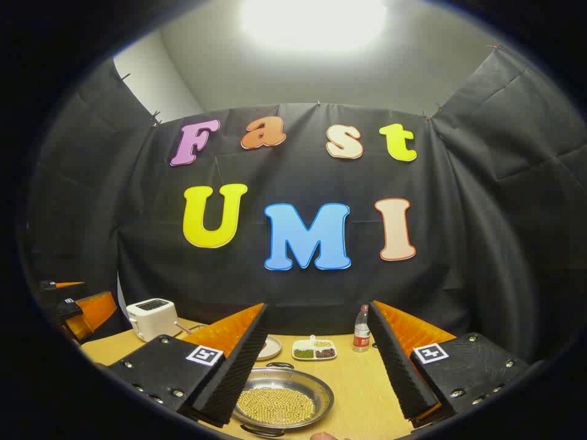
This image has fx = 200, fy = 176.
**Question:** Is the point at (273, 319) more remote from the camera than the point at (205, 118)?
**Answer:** No.

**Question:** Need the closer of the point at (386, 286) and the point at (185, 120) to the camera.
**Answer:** The point at (386, 286).

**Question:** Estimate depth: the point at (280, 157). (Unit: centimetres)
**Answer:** Around 90.2 cm.

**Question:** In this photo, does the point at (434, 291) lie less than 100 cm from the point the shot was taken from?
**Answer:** Yes.

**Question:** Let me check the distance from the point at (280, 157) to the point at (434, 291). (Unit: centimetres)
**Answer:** Around 102.0 cm.

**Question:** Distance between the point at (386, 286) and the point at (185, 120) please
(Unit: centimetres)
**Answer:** Around 157.7 cm.

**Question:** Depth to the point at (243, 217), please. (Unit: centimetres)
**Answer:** Around 83.8 cm.

